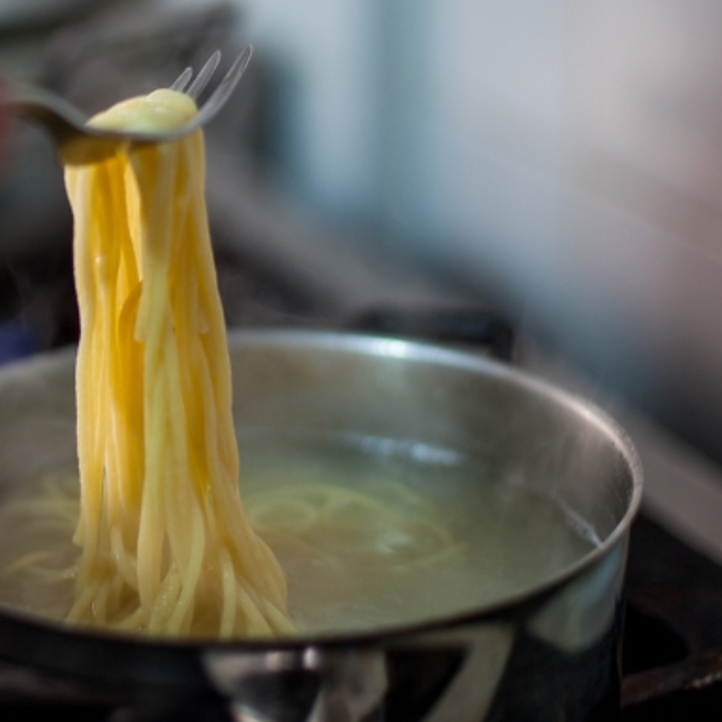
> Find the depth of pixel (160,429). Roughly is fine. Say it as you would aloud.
sixty centimetres
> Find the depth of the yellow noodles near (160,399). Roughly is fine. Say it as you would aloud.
sixty centimetres
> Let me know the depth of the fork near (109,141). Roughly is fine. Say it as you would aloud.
fifty-six centimetres
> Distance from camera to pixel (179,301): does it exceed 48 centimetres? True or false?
true
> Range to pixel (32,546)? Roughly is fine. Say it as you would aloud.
sixty-three centimetres
